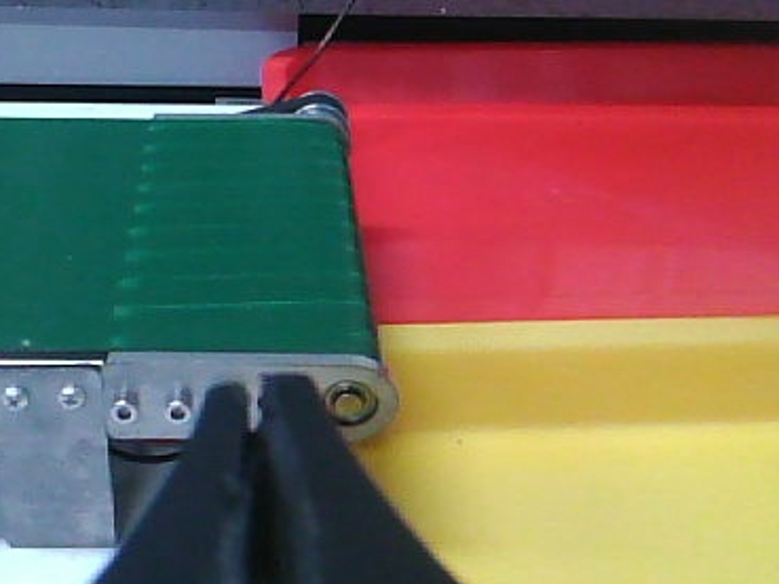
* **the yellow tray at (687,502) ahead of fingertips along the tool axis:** 17.7 centimeters.
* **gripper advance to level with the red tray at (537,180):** 39.0 centimeters.
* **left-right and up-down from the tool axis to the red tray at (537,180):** 13.7 centimeters to the right / 11.3 centimeters down.
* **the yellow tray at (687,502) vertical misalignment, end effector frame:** 14.2 centimeters down.
